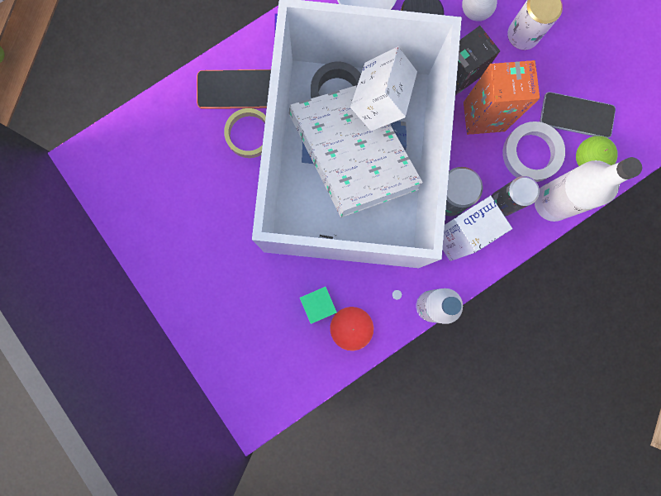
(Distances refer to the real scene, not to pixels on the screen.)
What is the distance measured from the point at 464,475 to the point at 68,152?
1.512 meters

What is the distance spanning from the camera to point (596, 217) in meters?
2.030

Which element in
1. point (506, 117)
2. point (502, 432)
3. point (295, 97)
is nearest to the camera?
point (506, 117)

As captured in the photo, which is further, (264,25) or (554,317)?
(554,317)

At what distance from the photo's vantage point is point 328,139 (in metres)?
1.069

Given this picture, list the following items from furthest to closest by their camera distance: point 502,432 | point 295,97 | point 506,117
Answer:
point 502,432 → point 295,97 → point 506,117

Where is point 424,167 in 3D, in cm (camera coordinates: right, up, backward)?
(17.6, 15.2, -114.4)

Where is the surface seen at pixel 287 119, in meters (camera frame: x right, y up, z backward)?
(-0.085, 0.253, -1.197)

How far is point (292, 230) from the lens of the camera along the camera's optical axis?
1.176 m

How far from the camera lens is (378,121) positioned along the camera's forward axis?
1.065 metres

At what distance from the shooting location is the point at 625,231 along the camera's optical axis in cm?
202.7

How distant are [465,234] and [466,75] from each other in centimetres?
31.5

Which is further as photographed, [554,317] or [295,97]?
[554,317]

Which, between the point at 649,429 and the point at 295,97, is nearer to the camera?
the point at 295,97

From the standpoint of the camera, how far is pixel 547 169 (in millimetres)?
1176

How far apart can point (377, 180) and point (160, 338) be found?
0.482m

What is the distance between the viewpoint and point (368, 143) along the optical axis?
107.7 cm

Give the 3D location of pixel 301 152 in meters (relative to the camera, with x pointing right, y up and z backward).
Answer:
(-0.057, 0.187, -1.192)

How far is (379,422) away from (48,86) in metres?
1.559

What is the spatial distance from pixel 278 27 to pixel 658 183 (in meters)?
1.594

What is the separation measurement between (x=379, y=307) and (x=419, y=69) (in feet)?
1.548

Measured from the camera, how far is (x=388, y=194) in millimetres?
1041

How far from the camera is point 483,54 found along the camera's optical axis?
3.602 feet
